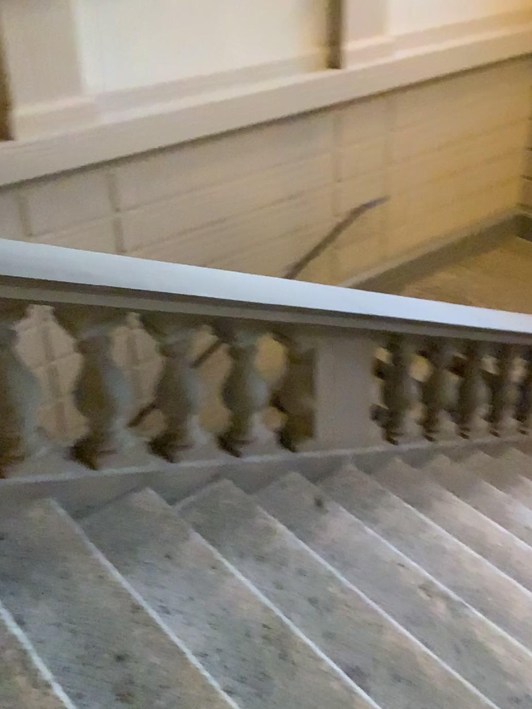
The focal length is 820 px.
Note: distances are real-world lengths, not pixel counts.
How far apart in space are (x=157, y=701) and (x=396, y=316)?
176cm

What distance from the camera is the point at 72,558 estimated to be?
2375 millimetres

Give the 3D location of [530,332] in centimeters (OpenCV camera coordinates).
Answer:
(124, -11, 380)

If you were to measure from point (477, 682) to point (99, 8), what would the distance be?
13.2 feet

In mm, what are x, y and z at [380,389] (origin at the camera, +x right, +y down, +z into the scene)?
(539, 164, 3838)

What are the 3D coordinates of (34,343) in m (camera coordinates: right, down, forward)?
(-0.66, -0.03, 2.34)

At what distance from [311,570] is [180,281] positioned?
3.43ft

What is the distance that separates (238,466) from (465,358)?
4.72 feet

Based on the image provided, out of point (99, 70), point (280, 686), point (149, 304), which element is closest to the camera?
point (280, 686)

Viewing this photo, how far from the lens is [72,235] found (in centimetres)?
489

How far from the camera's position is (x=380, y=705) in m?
2.31

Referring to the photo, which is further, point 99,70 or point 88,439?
point 99,70

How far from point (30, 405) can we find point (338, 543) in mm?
1284

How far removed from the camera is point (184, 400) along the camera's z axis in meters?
2.95

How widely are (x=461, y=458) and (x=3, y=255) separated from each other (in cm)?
276

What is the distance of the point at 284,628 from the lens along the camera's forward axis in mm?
2403

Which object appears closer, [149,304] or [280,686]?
[280,686]

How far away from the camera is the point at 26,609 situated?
2219 mm

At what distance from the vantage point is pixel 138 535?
2.67 metres

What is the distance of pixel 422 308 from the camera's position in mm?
3407

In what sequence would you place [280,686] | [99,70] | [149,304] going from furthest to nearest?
[99,70] → [149,304] → [280,686]

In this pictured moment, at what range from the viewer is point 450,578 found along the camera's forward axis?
304 centimetres
